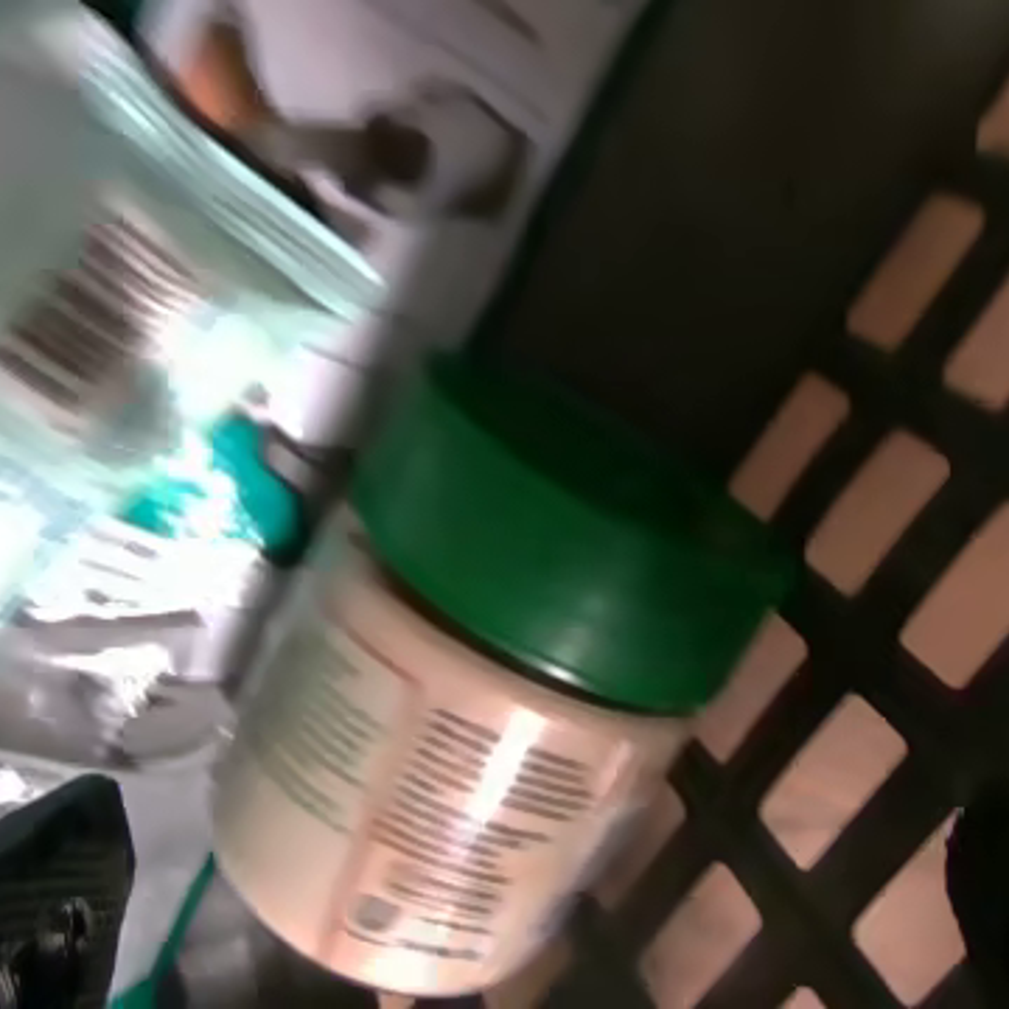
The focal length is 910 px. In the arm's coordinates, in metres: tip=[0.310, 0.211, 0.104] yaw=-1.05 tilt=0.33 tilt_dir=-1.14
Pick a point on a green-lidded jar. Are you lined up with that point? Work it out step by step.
Green-lidded jar: pixel (469, 699)
Spot straight below the gripper: (463, 685)
Gap right in the image: about 0.000 m
Gap up in the image: about -0.002 m
Image right, in the arm's axes = (cos(yaw), sin(yaw)) = (cos(-1.05), sin(-1.05)) = (0.498, -0.867)
Image up, in the arm's axes = (-sin(yaw), cos(yaw)) = (0.867, 0.498)
Move = gap right * image right + gap up * image up = 0.000 * (0.498, -0.867) + (-0.002) * (0.867, 0.498) = (-0.002, -0.001) m
Target = tip + move = (0.310, 0.211) + (-0.002, -0.001) = (0.308, 0.210) m
Distance to move = sqrt((-0.002)^2 + (-0.001)^2) = 0.002 m
Lined up (within 0.02 m)? 0.002 < 0.02, so yes
